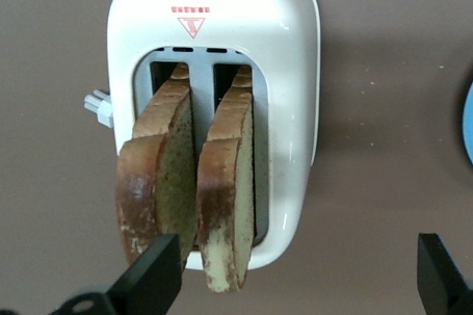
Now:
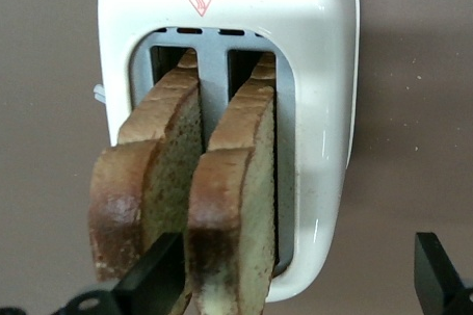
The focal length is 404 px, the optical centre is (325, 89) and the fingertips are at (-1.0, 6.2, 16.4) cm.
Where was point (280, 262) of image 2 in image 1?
[257, 235]
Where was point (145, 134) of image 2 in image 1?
[153, 130]
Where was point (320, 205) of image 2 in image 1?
[289, 185]
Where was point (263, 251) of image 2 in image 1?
[246, 223]
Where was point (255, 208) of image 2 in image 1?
[241, 186]
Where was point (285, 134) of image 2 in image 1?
[260, 130]
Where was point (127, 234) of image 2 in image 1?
[145, 203]
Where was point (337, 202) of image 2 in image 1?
[303, 185]
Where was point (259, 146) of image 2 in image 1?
[244, 137]
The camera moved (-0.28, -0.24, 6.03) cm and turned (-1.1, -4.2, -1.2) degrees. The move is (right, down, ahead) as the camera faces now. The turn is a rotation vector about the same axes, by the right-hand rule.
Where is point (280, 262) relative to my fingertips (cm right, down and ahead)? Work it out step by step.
Match in image 1: (257, 235)
Lens distortion: small
Corrected for the turn = (257, 235) rotated by (1.1, 4.2, 1.2) degrees = (285, 224)
Shift in y = 224 - 262 = -38 px
Pixels from centre = 224 - 89 = 135 px
Depth = (focal length · move down - pixels from centre · move ahead) / shift = (404 · (-0.24) - 135 · 6.03) / (-38) = (-96.96 - 814.05) / (-38) = -911.01 / (-38) = 24.0 cm
Right of the camera = (x - centre x) · depth / focal length = (280 - 325) · 24.0 / 404 = -2.7 cm
Down from the camera = (y - centre y) · depth / focal length = (262 - 89) · 24.0 / 404 = 10.3 cm
From the fingertips = (right, down, depth) - fingertips = (-2.7, 10.3, 24.0) - (-1.0, 6.2, 16.4) = (-1.7, 4.1, 7.6) cm
Between the fingers? no
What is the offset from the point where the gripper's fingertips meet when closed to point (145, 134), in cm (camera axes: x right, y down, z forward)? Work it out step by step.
Match in image 1: (153, 130)
Lens distortion: small
Corrected for the turn = (153, 130) rotated by (1.1, 4.2, 1.2) degrees = (187, 118)
Shift in x = 187 - 145 = 42 px
Pixels from centre = 187 - 325 = -138 px
Depth = (focal length · move right - pixels from centre · move ahead) / shift = (404 · (-0.28) - (-138) · 6.03) / 42 = (-113.12 - (-832.14)) / 42 = 719.02 / 42 = 17.1 cm
Right of the camera = (x - centre x) · depth / focal length = (145 - 325) · 17.1 / 404 = -7.6 cm
Down from the camera = (y - centre y) · depth / focal length = (134 - 89) · 17.1 / 404 = 1.9 cm
From the fingertips = (right, down, depth) - fingertips = (-7.6, 1.9, 17.1) - (-1.0, 6.2, 16.4) = (-6.6, -4.3, 0.7) cm
Between the fingers? no
